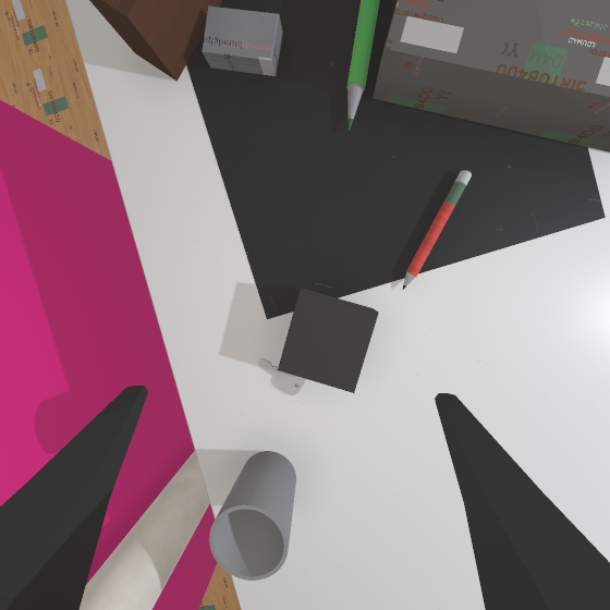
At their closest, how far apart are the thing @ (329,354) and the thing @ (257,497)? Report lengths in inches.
3.4
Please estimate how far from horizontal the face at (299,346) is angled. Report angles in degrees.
0
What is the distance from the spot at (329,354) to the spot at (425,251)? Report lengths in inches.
4.5
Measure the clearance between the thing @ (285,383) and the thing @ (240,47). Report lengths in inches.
9.6
